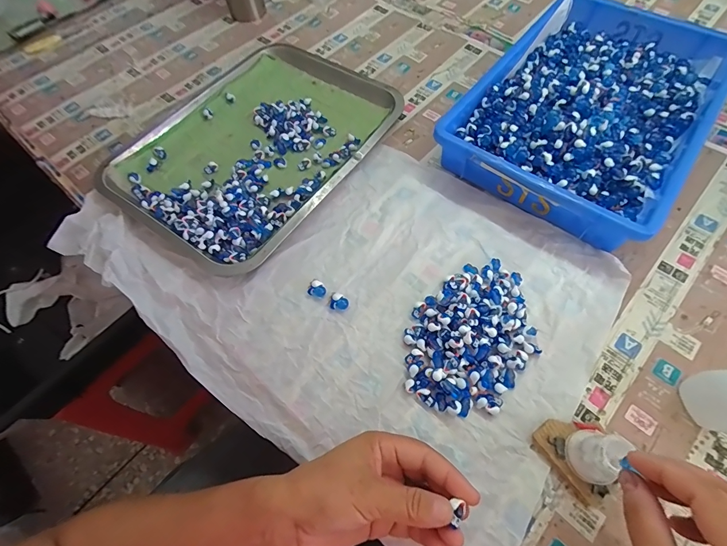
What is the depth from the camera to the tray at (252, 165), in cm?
47.5
